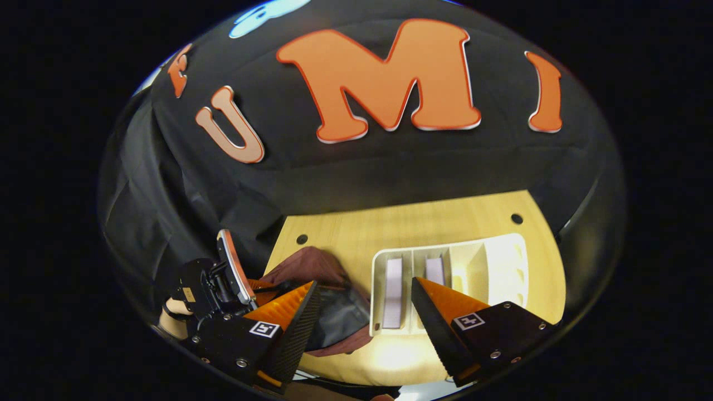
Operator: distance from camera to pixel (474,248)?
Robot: approx. 32.6 centimeters
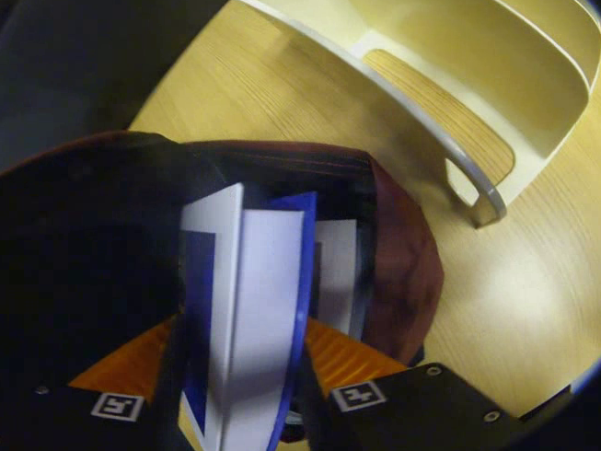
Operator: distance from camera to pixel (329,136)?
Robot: approx. 27.8 centimeters
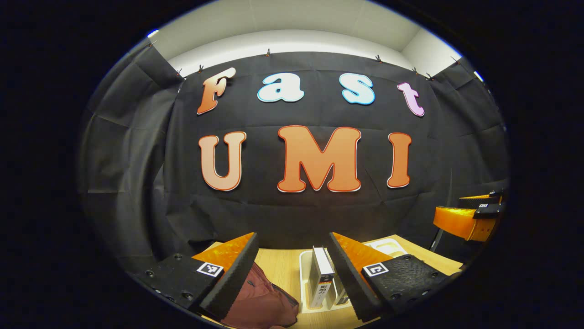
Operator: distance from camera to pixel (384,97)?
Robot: approx. 62.9 centimeters
